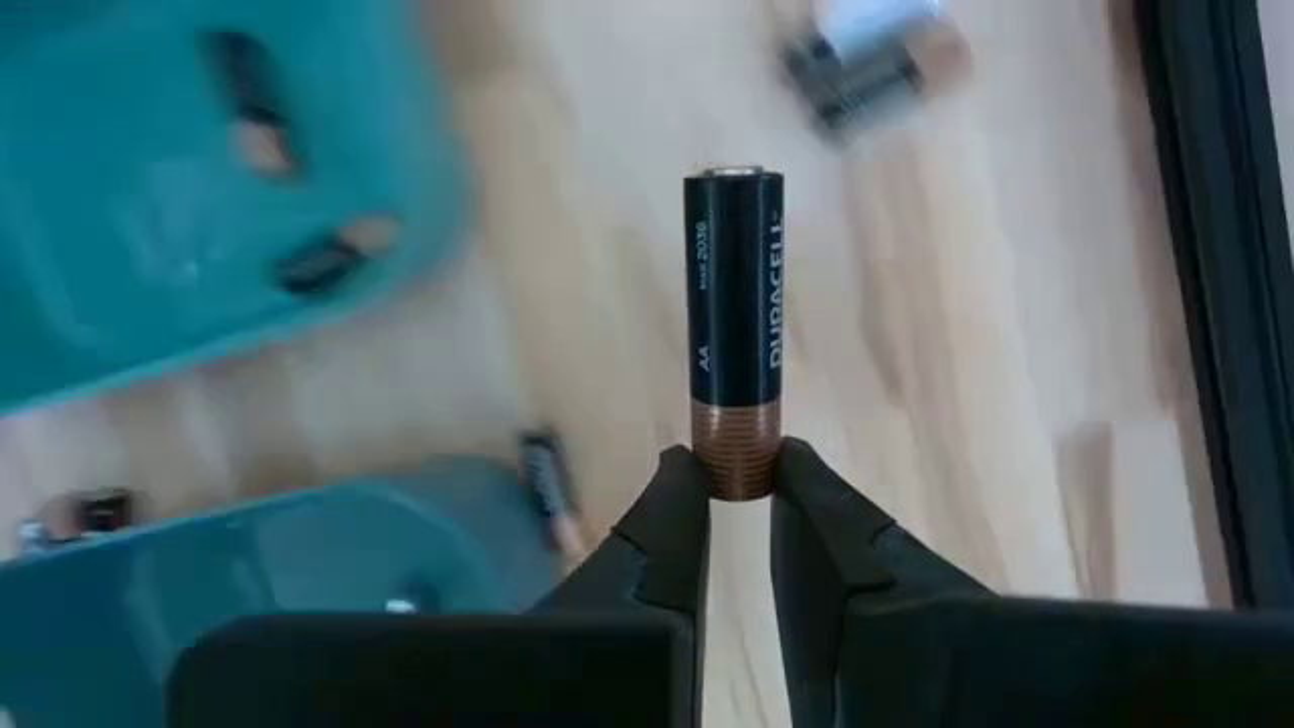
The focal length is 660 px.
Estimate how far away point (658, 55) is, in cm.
21.8
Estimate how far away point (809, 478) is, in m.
0.091
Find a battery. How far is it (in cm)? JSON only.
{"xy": [730, 193], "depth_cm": 8.1}
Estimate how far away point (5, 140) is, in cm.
24.2
